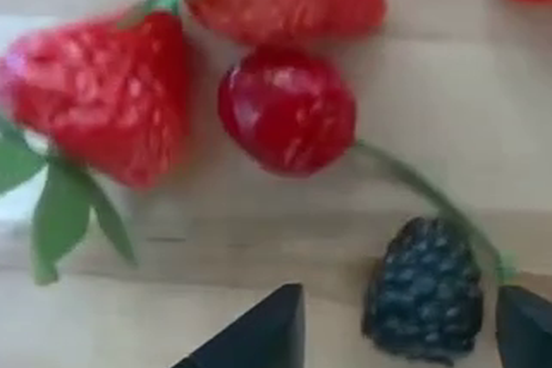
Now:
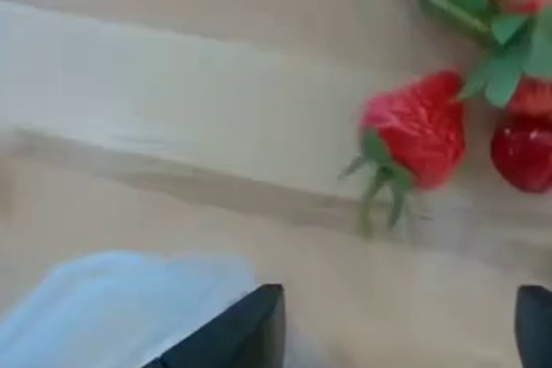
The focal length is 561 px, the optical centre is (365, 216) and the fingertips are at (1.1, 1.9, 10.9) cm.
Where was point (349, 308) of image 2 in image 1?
out of view
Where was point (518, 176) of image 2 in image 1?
[265, 149]
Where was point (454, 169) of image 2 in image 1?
[172, 151]
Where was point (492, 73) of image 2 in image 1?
out of view
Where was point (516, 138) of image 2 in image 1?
[248, 85]
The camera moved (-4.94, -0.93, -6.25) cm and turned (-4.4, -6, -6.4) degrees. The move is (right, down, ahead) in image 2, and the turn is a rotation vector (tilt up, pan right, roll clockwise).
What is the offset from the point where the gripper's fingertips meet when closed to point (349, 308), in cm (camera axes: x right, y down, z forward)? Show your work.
In image 1: out of view, so can't triangulate
Estimated depth ~ 19.8 cm
Right of the camera = (x - centre x) * depth / focal length = (349 - 365) * 19.8 / 561 = -0.6 cm
Down from the camera = (y - centre y) * depth / focal length = (308 - 216) * 19.8 / 561 = 3.2 cm
From the fingertips = (right, down, depth) - fingertips = (-0.6, 3.2, 19.8) - (1.1, 1.9, 10.9) = (-1.7, 1.3, 8.9) cm
Between the fingers? no
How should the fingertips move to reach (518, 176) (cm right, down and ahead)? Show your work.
In image 1: (265, 149)
Lens distortion: small
Corrected for the turn = (265, 149) rotated by (4.4, 6, 6.4) degrees = (334, 98)
Shift in x = 334 - 518 = -184 px
Pixels from centre = 334 - 365 = -31 px
Depth = (focal length * move right - pixels from centre * move ahead) / shift = (561 * (-4.94) - (-31) * (-6.25)) / (-184) = (-2771.34 - 193.75) / (-184) = -2965.09 / (-184) = 16.1 cm
Right of the camera = (x - centre x) * depth / focal length = (518 - 365) * 16.1 / 561 = 4.4 cm
Down from the camera = (y - centre y) * depth / focal length = (176 - 216) * 16.1 / 561 = -1.1 cm
From the fingertips = (right, down, depth) - fingertips = (4.4, -1.1, 16.1) - (1.1, 1.9, 10.9) = (3.3, -3.0, 5.2) cm
Between the fingers? no
